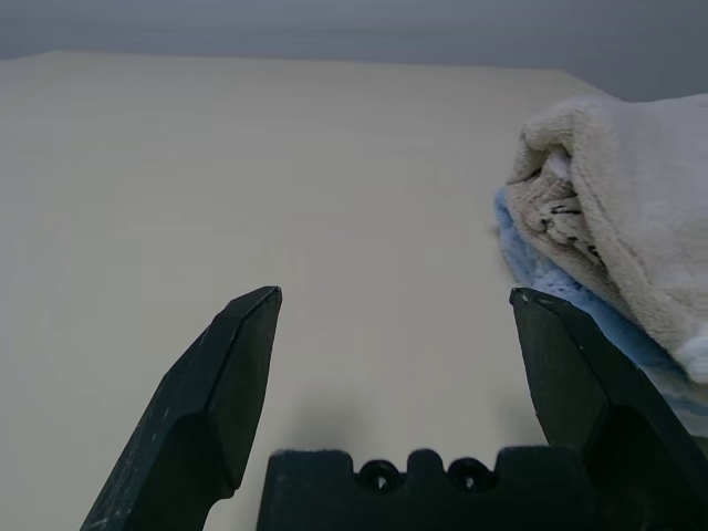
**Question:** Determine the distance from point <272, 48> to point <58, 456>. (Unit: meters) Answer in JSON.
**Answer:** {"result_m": 0.859}

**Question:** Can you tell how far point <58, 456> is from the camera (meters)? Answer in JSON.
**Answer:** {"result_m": 0.142}

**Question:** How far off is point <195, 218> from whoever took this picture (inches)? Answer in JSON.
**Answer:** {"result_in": 11.8}

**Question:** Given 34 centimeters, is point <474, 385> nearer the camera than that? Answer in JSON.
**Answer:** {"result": true}

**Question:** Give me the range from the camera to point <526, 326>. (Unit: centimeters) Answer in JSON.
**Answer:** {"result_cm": 11.9}

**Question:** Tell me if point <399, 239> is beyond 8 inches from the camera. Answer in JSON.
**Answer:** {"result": true}

